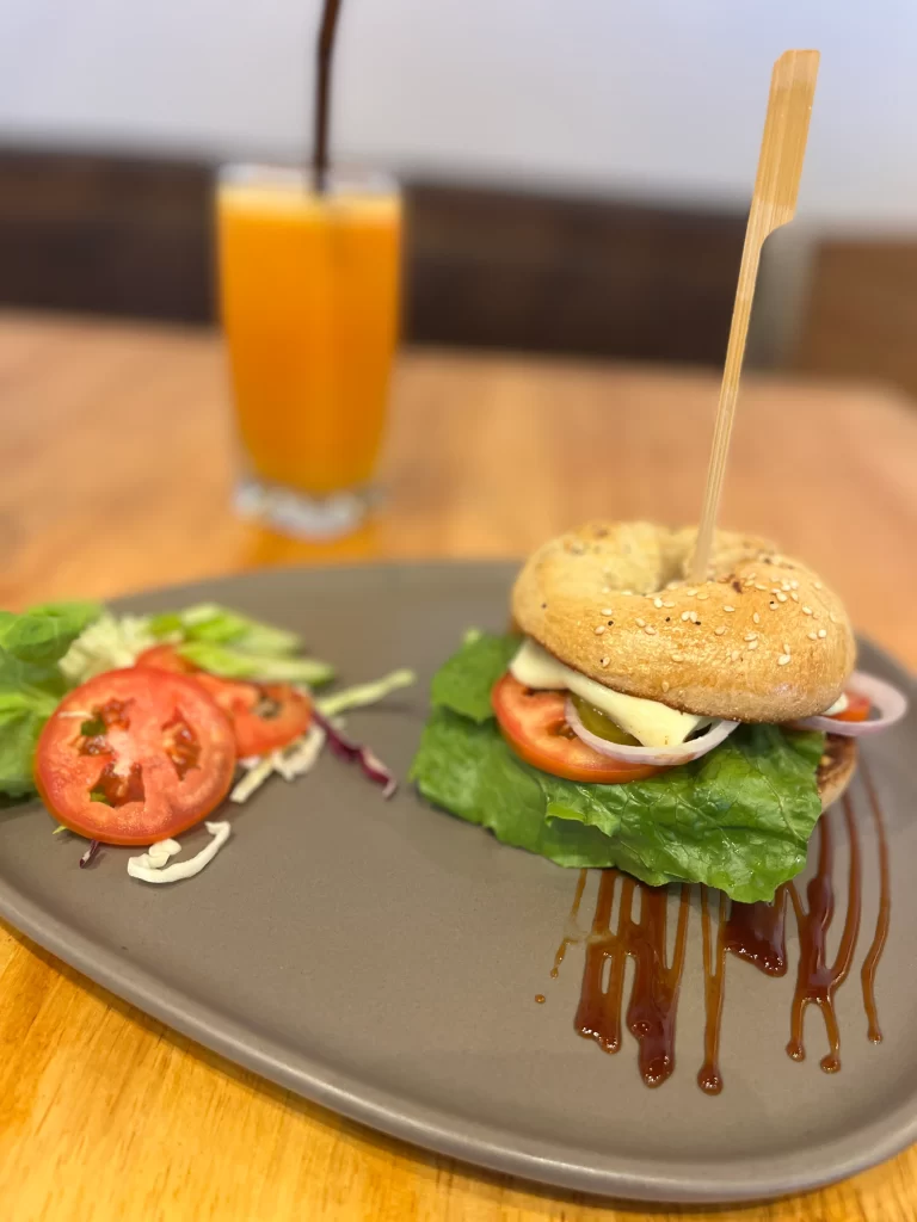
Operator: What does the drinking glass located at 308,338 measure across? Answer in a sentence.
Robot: The drinking glass located at 308,338 has a width of 2.9 in.
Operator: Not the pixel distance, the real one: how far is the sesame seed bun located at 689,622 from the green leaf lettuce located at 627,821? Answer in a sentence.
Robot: The actual distance between the sesame seed bun located at 689,622 and the green leaf lettuce located at 627,821 is close to 2.3 in.
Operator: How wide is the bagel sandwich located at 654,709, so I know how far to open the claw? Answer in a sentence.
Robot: The bagel sandwich located at 654,709 is roughly 5.3 in across.
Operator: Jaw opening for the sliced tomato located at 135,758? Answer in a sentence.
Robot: To grasp the sliced tomato located at 135,758, the gripper must open about 2.2 in.
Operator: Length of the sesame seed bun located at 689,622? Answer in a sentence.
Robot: At its longest, the sesame seed bun located at 689,622 measures roughly 3.8 in.
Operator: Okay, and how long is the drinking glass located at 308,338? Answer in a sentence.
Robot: In real life, the drinking glass located at 308,338 is about 6.2 in long.
